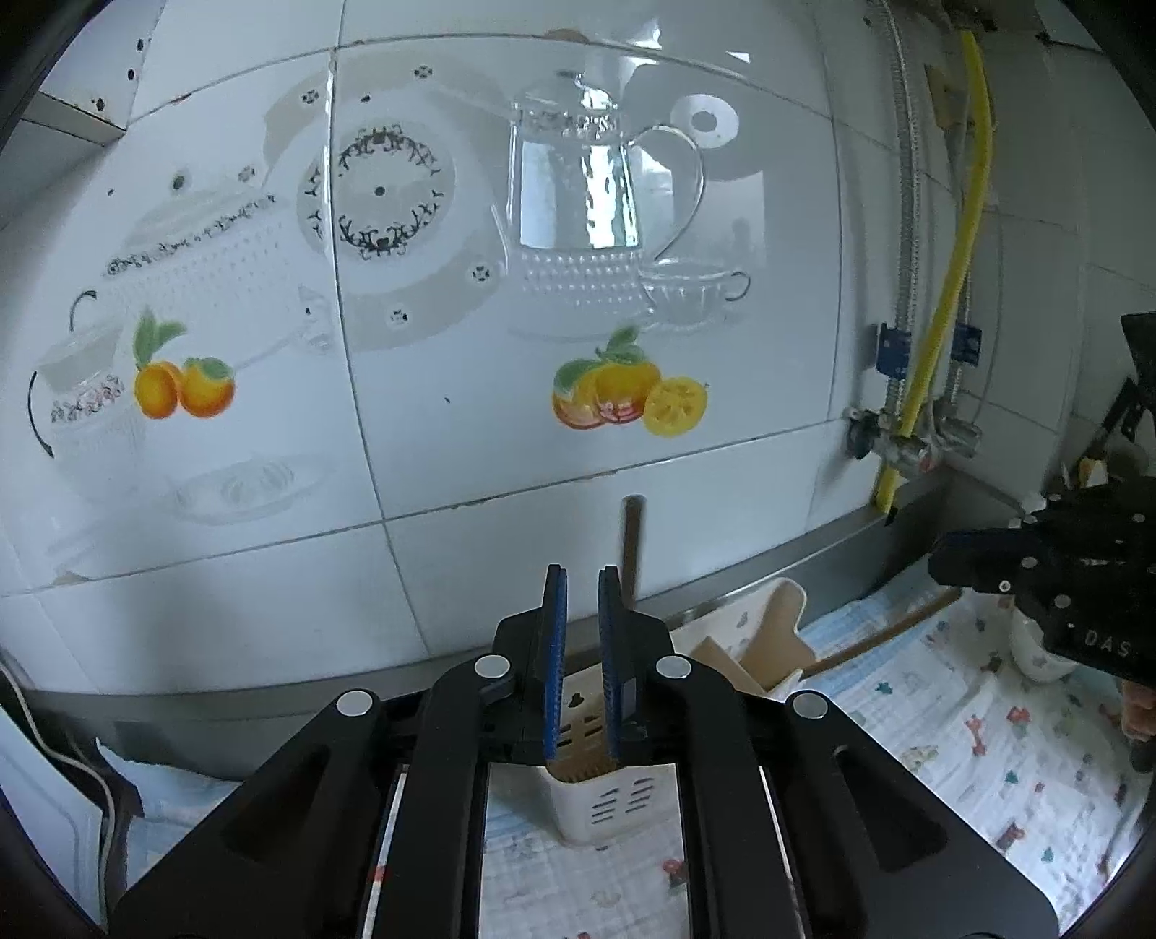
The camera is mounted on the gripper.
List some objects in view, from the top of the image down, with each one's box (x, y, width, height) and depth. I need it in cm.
1. braided metal hose: [874, 0, 46, 418]; 26.8 cm
2. white plastic basket: [538, 665, 140, 179]; 17.7 cm

